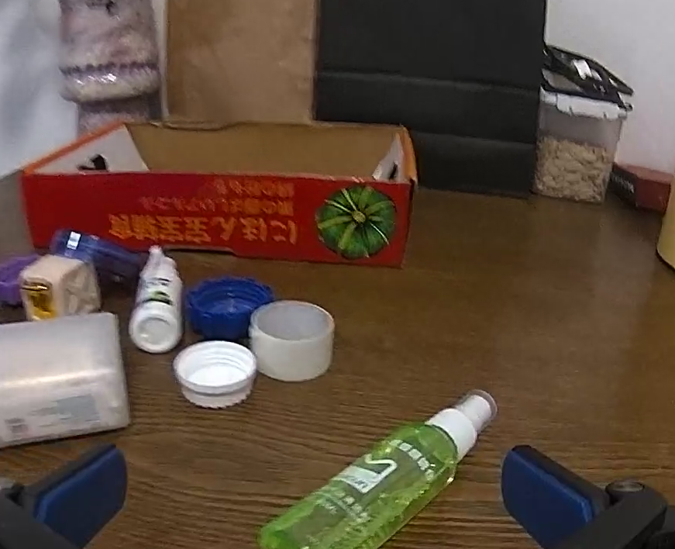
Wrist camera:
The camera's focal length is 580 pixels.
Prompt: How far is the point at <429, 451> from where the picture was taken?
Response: about 21.6 centimetres

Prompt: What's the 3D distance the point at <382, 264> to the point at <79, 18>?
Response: about 48.7 centimetres

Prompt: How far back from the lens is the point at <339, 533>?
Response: about 17.9 centimetres

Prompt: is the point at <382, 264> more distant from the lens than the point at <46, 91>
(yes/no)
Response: no

